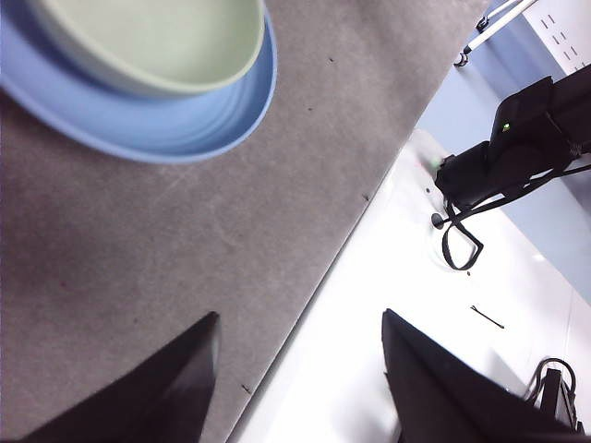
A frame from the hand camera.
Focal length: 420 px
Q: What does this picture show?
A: It shows a robot gripper's view of a grey-brown surface holding a pale green bowl on a blue plate, with black equipment off to the right.
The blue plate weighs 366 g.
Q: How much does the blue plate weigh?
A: 366 g
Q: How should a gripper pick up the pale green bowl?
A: Grip it gently by the rim and lift it straight up off the plate, keeping it level.
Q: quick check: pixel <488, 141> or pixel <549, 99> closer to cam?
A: pixel <549, 99>
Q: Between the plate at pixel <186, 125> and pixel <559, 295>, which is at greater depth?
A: pixel <559, 295>
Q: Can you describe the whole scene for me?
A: A pale green bowl sits on a blue plate on a grey-brown surface, with both partly cut off by the edge of the photo. A white surface runs along the right side, where there is a black piece of equipment with a cable. Two dark gripper fingers reach in from the bottom.
